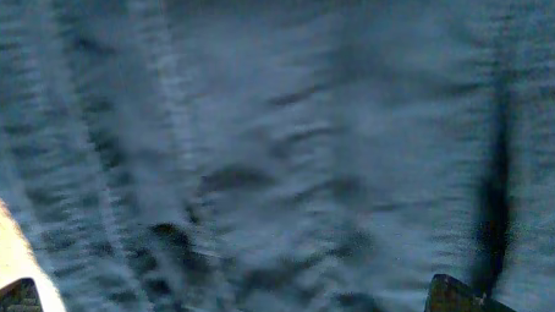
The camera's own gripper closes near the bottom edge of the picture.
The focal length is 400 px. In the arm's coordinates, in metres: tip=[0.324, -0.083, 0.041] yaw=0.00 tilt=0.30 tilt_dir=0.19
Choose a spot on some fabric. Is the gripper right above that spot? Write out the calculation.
Fabric: pixel (267, 118)
Going straight down, the gripper lands at: (194, 201)
Gap right in the image ≈ 0.025 m
Gap up in the image ≈ 0.028 m
Image right, in the arm's axes = (cos(yaw), sin(yaw)) = (cos(0.00), sin(0.00)) = (1.000, 0.000)
Image up, in the arm's axes = (-sin(yaw), cos(yaw)) = (0.000, 1.000)
Move = gap right × image right + gap up × image up = 0.025 × (1.000, 0.000) + 0.028 × (0.000, 1.000) = (0.025, 0.028) m
Target = tip + move = (0.324, -0.083) + (0.025, 0.028) = (0.349, -0.055) m
Length of the move = √(0.025² + 0.028²) = 0.038 m
Lined up (within 0.02 m)? 0.038 ≥ 0.02, so no
